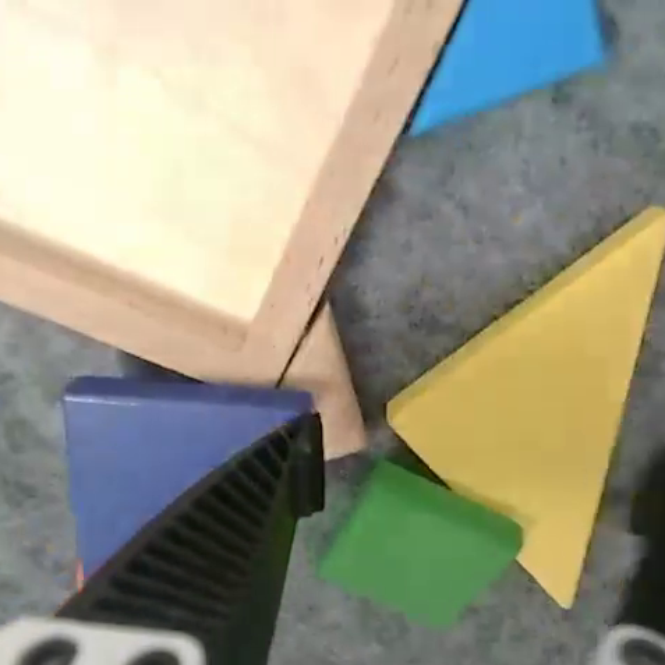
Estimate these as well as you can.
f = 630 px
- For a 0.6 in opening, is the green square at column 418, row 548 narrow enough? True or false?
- False
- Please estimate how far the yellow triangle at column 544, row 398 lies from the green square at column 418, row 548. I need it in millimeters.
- 44 mm
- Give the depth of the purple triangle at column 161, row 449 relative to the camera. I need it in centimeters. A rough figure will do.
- 12 cm
